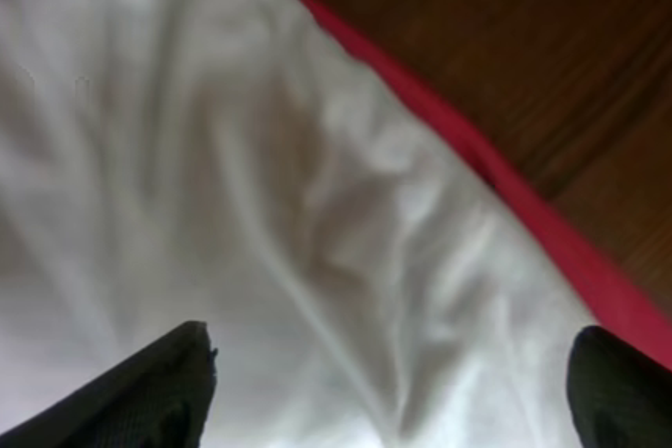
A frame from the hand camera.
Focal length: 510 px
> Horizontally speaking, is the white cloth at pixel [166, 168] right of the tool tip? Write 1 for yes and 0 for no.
0
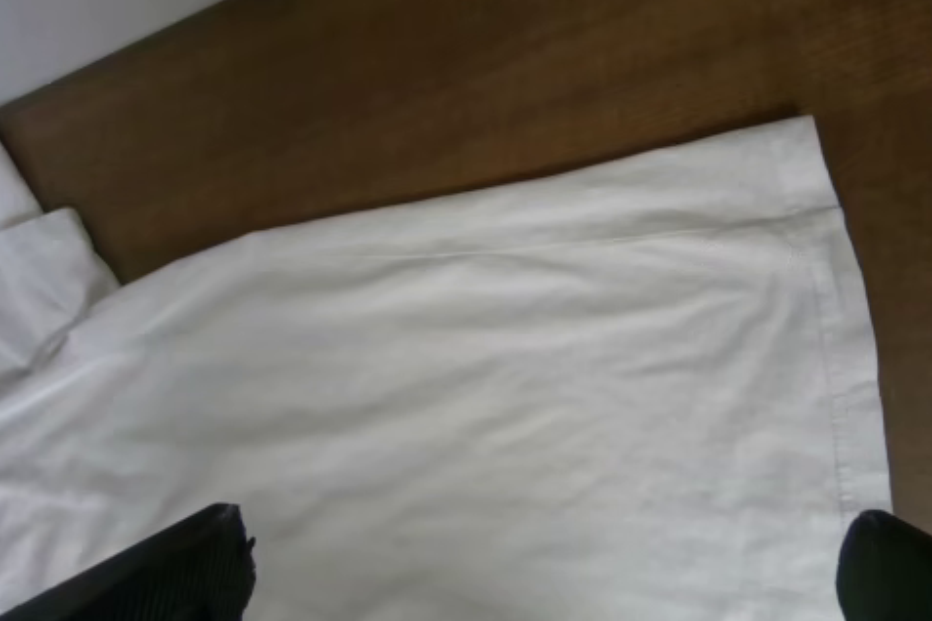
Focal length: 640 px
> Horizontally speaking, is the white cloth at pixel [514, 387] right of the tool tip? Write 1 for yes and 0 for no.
0
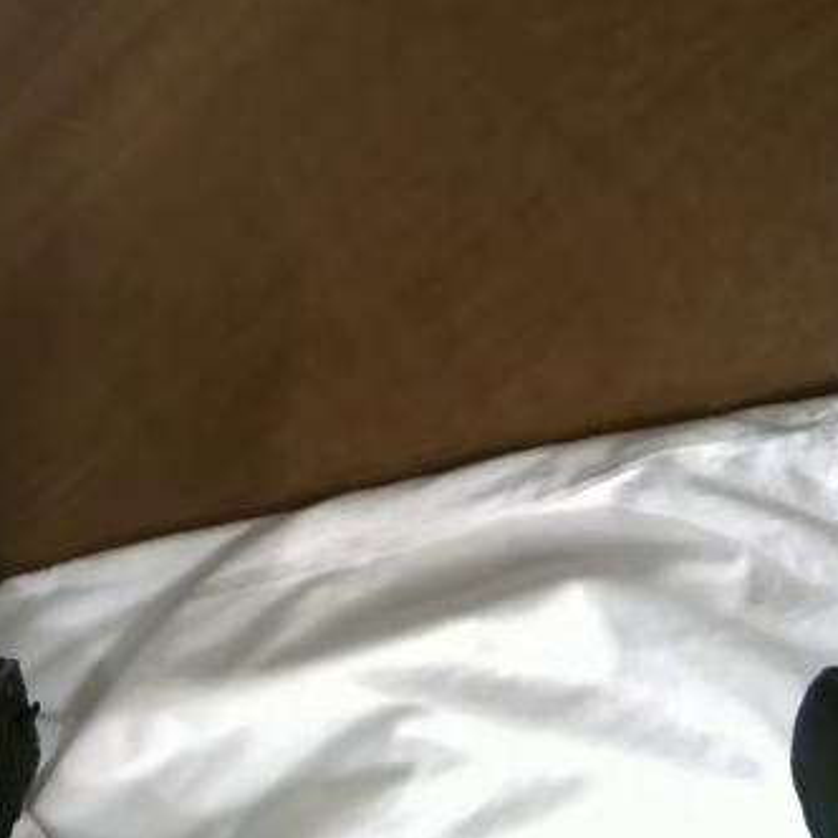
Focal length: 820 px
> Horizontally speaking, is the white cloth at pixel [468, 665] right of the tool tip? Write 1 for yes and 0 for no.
1
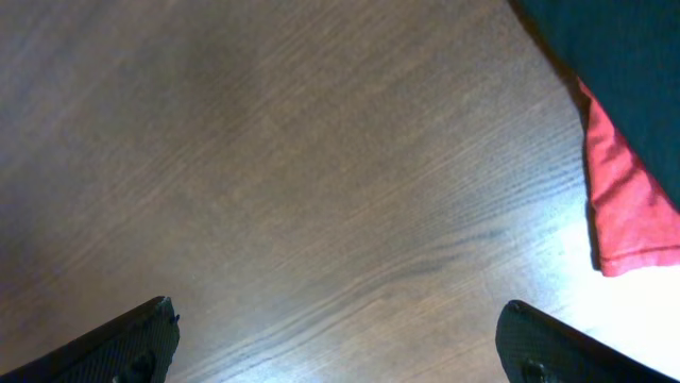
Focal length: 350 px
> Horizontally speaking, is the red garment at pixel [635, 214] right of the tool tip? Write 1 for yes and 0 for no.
1
